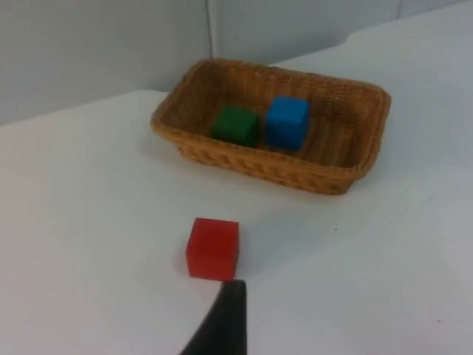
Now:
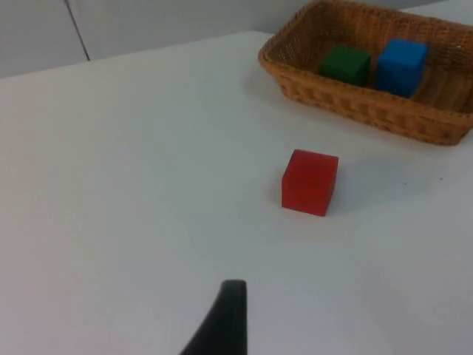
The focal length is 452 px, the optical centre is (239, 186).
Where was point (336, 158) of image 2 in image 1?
[237, 223]
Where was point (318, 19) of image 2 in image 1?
[207, 78]
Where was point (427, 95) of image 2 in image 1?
[314, 146]
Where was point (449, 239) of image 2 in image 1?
[349, 289]
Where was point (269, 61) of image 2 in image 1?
[161, 127]
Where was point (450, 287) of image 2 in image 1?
[354, 338]
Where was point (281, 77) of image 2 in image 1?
[175, 142]
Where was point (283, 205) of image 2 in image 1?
[190, 275]
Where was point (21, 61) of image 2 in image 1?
out of view
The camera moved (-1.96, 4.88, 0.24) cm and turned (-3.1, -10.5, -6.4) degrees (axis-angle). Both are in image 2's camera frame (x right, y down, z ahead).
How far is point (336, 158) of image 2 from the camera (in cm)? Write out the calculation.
In image 1: (237, 223)
Lens distortion: small
With the camera's turn undone = (237, 223) rotated by (3.1, 10.5, 6.4) degrees = (318, 203)
Disparity in y = 203 - 158 = 45 px
Pixels from centre = 203 - 186 = 17 px
Depth = (focal length * move down - pixels from centre * move ahead) / disparity = (452 * 4.88 - 17 * 0.24) / 45 = (2205.76 - 4.08) / 45 = 2201.68 / 45 = 48.9 cm
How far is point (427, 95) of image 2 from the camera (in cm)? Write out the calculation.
In image 1: (314, 146)
Lens distortion: small
With the camera's turn undone = (314, 146) rotated by (3.1, 10.5, 6.4) degrees = (409, 132)
Disparity in y = 132 - 95 = 37 px
Pixels from centre = 132 - 186 = -54 px
Depth = (focal length * move down - pixels from centre * move ahead) / disparity = (452 * 4.88 - (-54) * 0.24) / 37 = (2205.76 - (-12.96)) / 37 = 2218.72 / 37 = 60.0 cm
